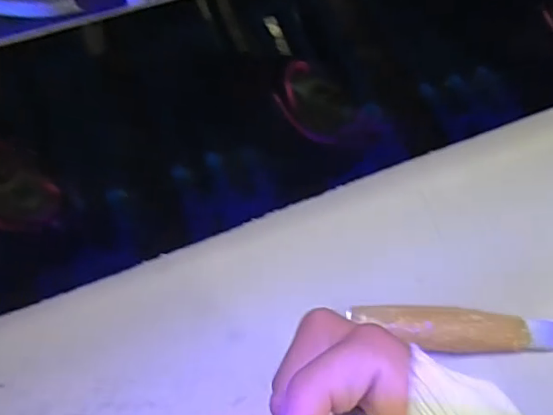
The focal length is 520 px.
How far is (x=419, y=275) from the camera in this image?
0.40m

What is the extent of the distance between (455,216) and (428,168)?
0.05 metres

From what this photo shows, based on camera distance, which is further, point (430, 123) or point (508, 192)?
point (430, 123)

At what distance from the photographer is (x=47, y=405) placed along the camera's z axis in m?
0.38

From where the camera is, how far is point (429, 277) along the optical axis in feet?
1.30

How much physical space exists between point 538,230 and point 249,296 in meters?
0.24

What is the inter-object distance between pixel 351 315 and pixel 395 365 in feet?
0.74

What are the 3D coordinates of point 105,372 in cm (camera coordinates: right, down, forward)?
(-12.1, 11.8, 38.5)

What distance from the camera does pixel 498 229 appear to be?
414mm

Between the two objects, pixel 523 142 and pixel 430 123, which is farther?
pixel 430 123

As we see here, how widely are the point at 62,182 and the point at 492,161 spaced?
0.41m

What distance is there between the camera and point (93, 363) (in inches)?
15.29

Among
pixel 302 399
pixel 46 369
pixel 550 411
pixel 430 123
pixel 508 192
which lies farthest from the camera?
pixel 430 123

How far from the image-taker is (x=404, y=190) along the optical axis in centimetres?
42.6

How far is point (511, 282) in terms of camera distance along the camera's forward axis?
1.288ft

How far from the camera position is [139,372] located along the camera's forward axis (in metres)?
0.38

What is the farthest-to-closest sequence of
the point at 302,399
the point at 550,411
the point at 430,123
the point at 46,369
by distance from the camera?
the point at 430,123, the point at 46,369, the point at 550,411, the point at 302,399

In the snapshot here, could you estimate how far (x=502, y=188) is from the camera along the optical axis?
1.414 feet

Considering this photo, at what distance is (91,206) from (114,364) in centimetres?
19.9

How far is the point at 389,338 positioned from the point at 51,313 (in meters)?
0.32

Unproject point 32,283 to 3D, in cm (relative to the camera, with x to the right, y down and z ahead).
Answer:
(-21.2, 6.6, 47.7)

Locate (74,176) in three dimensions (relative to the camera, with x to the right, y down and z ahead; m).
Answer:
(-0.198, -0.031, 0.536)
